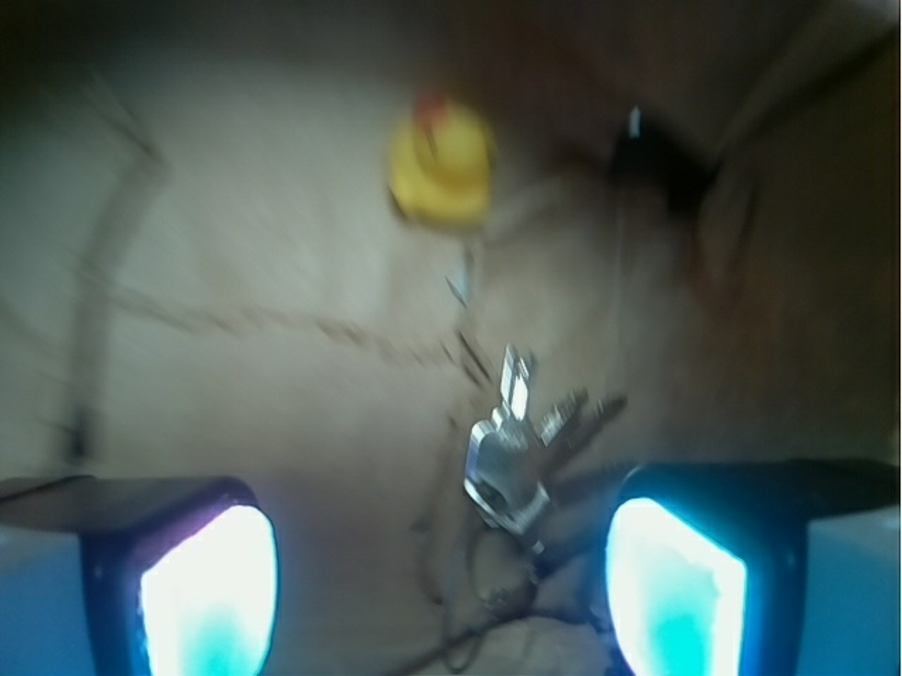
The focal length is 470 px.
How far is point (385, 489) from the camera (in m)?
0.139
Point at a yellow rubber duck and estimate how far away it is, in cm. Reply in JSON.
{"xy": [441, 165], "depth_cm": 12.2}
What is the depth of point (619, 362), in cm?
15.2
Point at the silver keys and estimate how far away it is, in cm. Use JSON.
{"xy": [513, 449], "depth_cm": 14.6}
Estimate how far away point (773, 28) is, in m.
0.065
